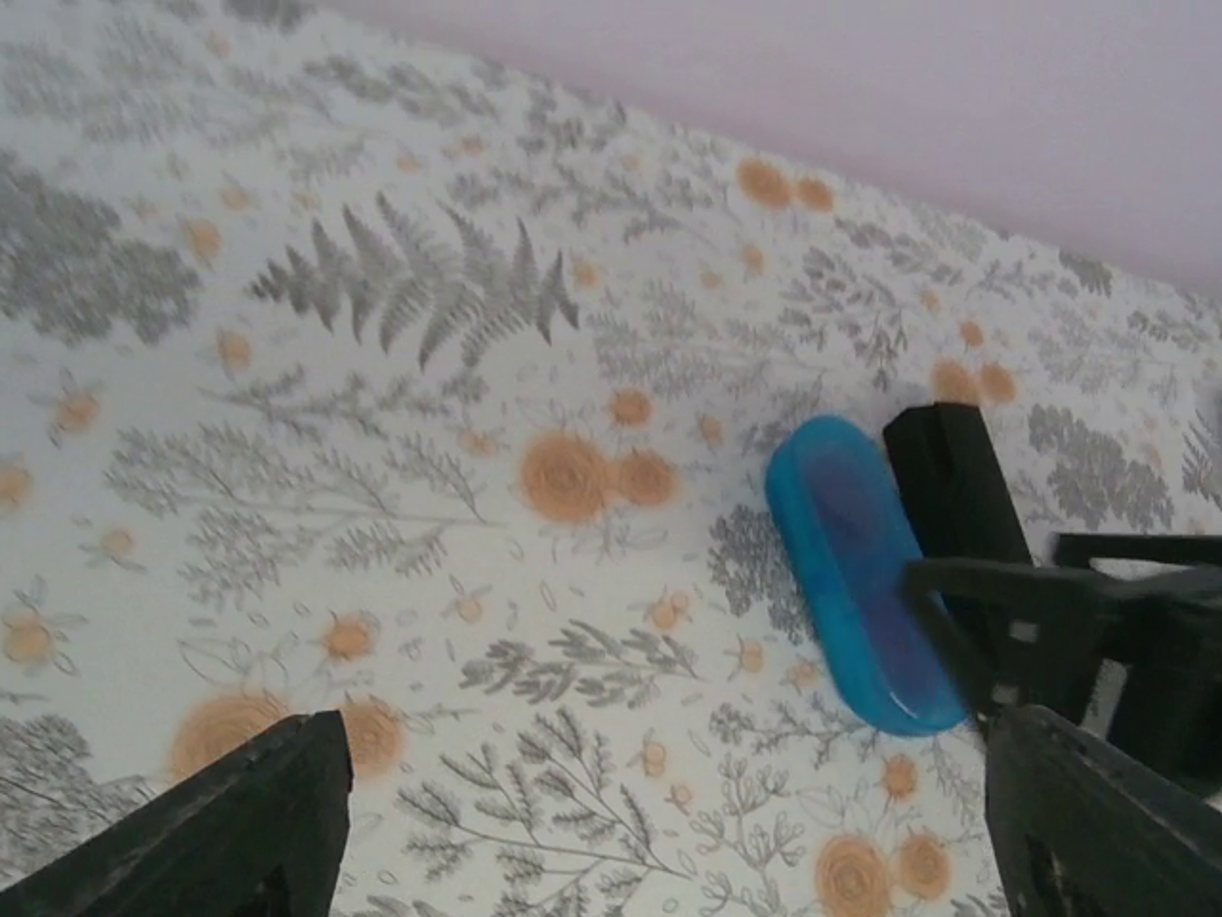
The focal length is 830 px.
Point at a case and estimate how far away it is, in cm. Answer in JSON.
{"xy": [850, 562], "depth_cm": 39.5}
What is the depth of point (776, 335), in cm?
48.4
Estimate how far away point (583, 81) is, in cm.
50.7
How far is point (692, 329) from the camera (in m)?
0.460
